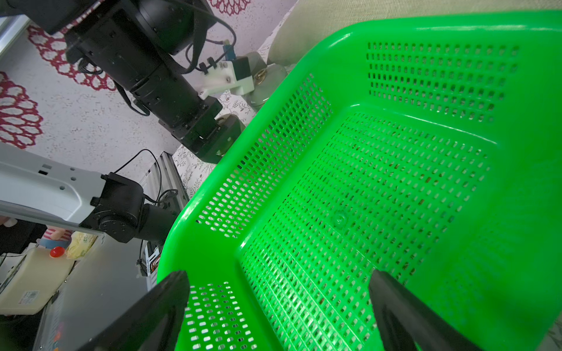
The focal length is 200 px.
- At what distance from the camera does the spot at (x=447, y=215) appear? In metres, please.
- 0.191 m or so.
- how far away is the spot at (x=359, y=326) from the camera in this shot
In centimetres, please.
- The depth is 19.1 cm.
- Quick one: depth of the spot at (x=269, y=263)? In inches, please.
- About 10.6 in.
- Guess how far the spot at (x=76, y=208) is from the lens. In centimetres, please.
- Its depth is about 28.7 cm.
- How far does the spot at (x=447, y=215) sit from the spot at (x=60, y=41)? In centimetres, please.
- Roughly 76.9 cm in a straight line.
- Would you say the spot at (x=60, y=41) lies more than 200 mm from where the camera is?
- Yes.
